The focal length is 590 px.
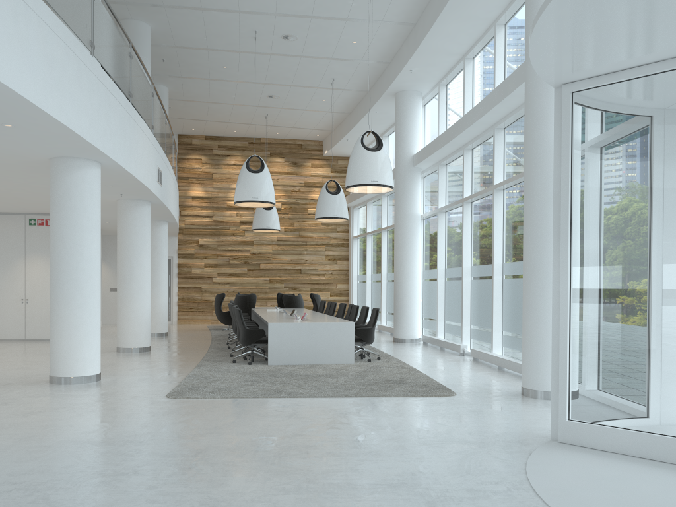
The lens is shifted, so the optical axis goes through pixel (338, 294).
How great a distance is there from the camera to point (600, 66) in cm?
467

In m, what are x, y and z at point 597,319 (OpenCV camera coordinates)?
(2.18, 0.22, 4.93)

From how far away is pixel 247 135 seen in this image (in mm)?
20657

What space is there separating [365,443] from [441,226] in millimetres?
9312

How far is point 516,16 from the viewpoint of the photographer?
998 centimetres

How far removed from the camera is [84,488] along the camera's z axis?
391 centimetres

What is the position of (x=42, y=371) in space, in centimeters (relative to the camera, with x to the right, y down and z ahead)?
(-465, 122, 921)

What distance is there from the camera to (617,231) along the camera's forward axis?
481 centimetres

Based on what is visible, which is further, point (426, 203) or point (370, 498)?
point (426, 203)

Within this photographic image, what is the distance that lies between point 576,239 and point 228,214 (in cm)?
1709

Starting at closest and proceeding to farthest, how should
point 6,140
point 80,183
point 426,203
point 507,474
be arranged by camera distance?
point 507,474 < point 6,140 < point 80,183 < point 426,203

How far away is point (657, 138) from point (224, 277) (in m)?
17.6

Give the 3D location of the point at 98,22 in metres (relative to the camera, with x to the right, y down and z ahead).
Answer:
(-3.11, -3.53, 7.61)

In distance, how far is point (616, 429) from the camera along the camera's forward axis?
479cm

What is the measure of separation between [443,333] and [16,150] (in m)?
9.43

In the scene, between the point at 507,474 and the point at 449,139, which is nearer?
the point at 507,474

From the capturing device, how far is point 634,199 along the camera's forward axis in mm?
4724

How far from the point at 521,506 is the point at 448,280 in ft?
32.9

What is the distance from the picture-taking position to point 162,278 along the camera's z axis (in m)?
15.7

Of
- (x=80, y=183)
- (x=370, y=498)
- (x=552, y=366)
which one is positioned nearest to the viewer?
(x=370, y=498)

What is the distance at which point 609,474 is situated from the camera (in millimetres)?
4234

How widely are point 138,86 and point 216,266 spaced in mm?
11399

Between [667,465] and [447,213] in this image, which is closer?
[667,465]
